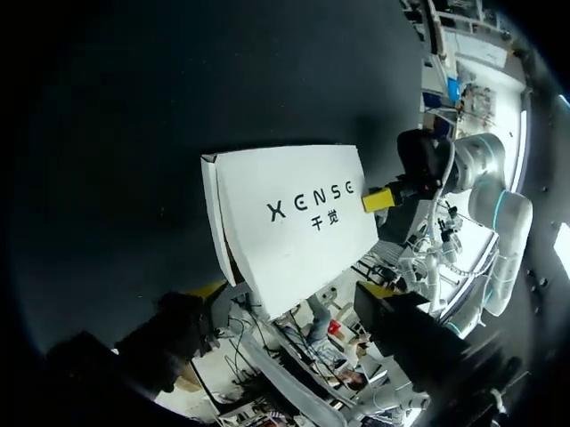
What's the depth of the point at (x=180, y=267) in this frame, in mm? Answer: 183 mm.
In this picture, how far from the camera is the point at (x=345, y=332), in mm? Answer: 3074 mm.
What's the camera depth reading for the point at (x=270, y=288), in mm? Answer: 145 mm.
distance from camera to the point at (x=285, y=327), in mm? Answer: 1385 mm.
